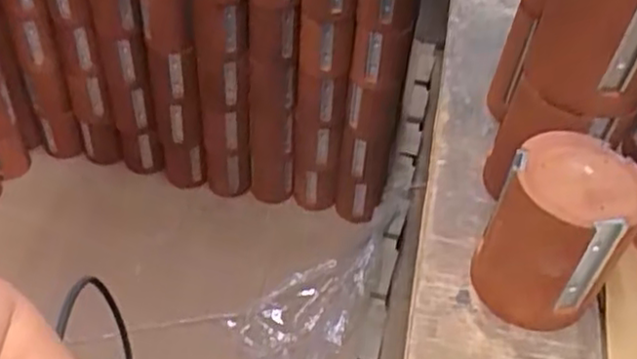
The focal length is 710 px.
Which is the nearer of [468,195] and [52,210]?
[468,195]

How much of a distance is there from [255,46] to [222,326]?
39.8 centimetres

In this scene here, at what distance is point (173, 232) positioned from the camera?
1165 mm

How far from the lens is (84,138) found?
3.816 ft

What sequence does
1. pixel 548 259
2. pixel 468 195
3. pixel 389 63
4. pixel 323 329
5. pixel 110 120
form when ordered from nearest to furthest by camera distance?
pixel 548 259, pixel 468 195, pixel 389 63, pixel 323 329, pixel 110 120

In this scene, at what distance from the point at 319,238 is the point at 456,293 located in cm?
70.3

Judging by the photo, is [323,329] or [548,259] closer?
[548,259]

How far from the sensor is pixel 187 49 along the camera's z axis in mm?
999

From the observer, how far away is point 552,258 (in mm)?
397

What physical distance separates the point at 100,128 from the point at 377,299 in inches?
20.36

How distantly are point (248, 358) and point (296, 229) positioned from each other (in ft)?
0.86

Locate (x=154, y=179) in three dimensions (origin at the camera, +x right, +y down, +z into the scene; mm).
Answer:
(-274, 1, 1181)

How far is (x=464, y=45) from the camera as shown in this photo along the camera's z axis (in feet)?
2.14

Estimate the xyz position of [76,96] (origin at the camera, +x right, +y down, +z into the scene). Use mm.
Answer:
(-379, -130, 1112)

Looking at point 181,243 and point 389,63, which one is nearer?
point 389,63

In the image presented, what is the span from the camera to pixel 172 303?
3.796 feet

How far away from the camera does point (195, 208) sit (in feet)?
3.85

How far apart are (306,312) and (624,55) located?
703 mm

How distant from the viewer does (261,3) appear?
89.2 cm

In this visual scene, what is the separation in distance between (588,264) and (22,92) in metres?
0.97

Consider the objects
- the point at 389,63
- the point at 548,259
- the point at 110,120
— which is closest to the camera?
the point at 548,259

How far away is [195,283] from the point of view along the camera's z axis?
1156mm

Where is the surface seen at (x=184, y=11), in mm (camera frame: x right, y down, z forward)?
(-179, -225, 958)
